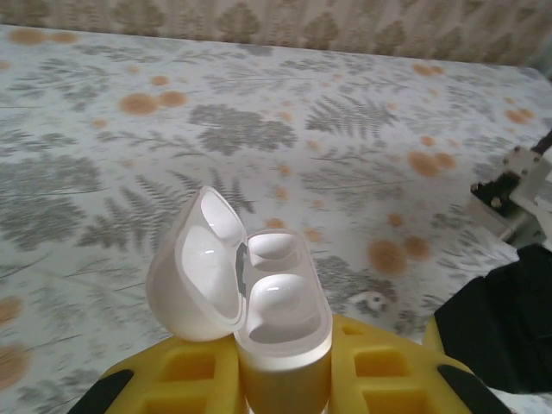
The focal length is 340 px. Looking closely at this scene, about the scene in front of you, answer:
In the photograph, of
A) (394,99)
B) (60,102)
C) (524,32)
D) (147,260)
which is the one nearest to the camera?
(147,260)

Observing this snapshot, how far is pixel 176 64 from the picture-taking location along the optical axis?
457mm

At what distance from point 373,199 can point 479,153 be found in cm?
22.6

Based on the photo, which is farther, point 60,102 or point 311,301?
point 60,102

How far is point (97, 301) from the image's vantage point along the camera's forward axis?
0.254 meters

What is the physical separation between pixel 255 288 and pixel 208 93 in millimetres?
402

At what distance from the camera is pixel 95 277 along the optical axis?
26.5cm

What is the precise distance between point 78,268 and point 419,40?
671 mm

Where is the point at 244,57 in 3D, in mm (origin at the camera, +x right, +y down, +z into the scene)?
(-52, -226, 505)

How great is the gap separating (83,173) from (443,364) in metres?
0.342

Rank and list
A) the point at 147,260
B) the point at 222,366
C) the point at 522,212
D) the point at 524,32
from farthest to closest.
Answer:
1. the point at 524,32
2. the point at 147,260
3. the point at 522,212
4. the point at 222,366

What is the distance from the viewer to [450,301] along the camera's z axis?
20.3 cm

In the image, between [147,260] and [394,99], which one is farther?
[394,99]

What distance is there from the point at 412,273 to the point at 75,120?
1.270 ft

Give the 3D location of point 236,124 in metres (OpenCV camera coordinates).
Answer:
(-0.052, -0.101, 0.410)

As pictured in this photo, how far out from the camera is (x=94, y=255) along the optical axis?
274 mm

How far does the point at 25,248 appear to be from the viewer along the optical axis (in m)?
0.265

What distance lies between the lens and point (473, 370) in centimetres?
18.0

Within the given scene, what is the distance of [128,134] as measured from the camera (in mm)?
362

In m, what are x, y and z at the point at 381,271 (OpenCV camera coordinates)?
(0.101, 0.062, 0.329)

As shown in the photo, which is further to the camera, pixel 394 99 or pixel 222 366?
pixel 394 99

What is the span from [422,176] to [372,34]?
312 mm

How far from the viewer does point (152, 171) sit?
0.339 meters
